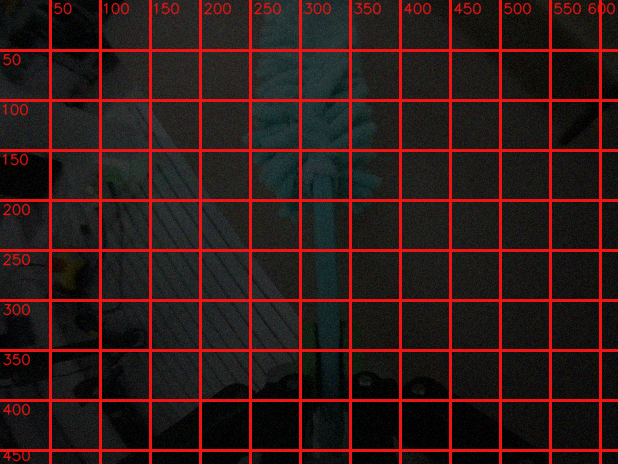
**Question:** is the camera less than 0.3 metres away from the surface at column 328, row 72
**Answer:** Yes.

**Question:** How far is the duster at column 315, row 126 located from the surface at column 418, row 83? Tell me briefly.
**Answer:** Estimated: 0.288 metres.

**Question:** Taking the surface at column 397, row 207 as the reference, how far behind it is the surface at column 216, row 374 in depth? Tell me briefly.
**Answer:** 0.220 metres farther.

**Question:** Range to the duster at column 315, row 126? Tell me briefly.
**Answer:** Estimated at 0.163 metres.

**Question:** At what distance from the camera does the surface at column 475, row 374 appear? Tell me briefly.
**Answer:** About 0.338 metres from the camera.

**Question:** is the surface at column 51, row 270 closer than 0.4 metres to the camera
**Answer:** No.

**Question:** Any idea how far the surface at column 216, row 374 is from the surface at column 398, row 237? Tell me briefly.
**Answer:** About 0.424 metres.

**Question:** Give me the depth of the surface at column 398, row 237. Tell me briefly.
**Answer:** About 0.384 metres.

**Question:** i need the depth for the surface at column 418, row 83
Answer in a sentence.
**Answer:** Its depth is about 0.379 metres.

